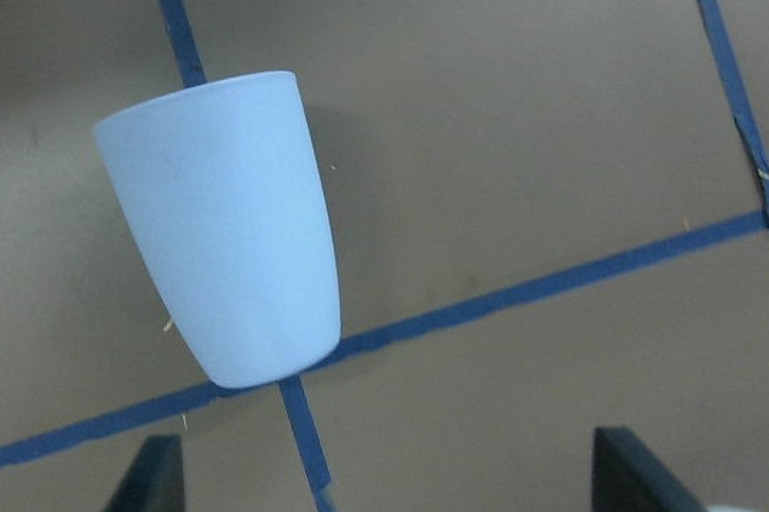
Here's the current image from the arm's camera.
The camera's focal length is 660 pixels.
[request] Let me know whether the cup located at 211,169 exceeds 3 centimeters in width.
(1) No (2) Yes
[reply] 2
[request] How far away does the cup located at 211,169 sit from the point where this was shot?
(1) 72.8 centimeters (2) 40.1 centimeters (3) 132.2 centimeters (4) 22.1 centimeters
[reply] 4
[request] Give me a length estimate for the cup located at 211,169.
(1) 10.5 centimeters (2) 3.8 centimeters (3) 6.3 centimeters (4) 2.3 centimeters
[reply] 1
